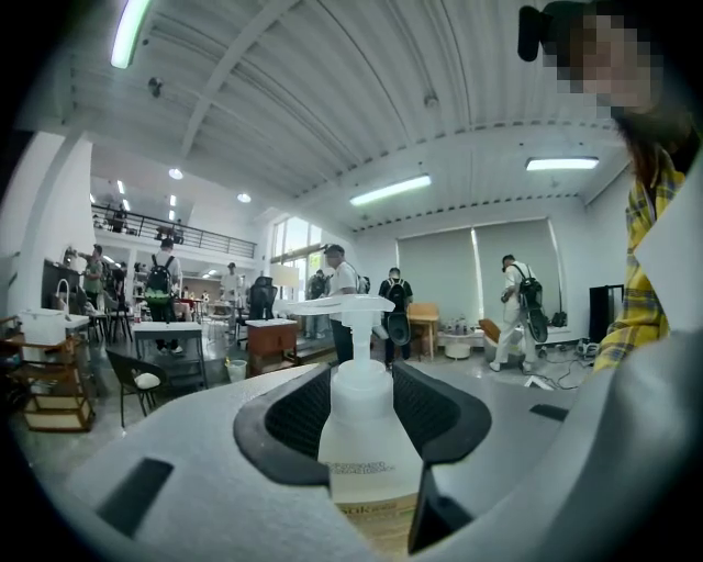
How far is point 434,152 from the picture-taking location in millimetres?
1690

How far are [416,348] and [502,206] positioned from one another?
11.111 feet

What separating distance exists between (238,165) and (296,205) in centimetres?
118.0

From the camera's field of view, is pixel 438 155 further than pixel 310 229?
No

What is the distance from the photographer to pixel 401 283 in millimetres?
2394

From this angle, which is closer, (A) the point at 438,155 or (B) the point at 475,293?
(A) the point at 438,155

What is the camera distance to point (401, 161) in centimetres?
191.5

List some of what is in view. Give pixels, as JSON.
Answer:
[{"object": "soap dispenser", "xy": [367, 439]}]

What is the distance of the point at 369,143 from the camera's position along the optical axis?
66.33 inches

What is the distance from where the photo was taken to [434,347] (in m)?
2.832

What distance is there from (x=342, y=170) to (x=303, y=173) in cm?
58.5

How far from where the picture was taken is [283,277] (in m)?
4.821

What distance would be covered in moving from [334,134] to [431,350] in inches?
134.97

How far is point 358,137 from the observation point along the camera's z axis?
63.15 inches

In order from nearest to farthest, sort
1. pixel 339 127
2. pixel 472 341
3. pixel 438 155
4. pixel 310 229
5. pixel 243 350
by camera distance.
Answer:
1. pixel 339 127
2. pixel 438 155
3. pixel 243 350
4. pixel 472 341
5. pixel 310 229

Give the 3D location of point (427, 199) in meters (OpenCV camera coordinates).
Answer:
(1.309, -1.560, 2.853)

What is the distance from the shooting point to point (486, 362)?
2.113 meters

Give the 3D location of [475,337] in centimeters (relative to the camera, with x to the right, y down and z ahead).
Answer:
(208.8, 102.3, 255.9)
